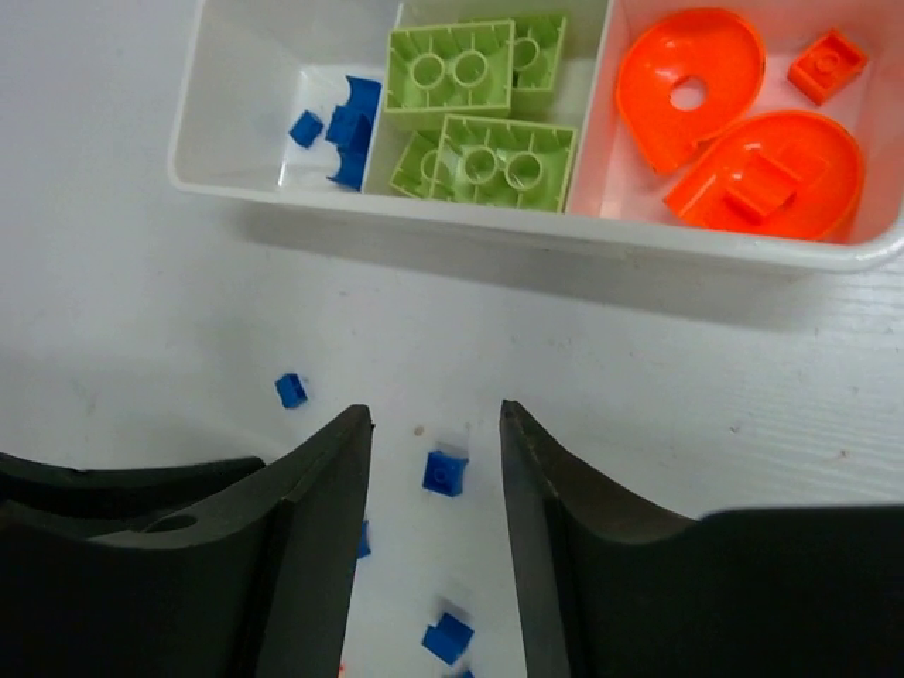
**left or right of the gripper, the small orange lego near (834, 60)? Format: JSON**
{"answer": "right"}

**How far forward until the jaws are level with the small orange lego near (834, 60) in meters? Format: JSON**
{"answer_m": 0.105}

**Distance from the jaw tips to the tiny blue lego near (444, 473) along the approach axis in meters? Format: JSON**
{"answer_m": 0.030}

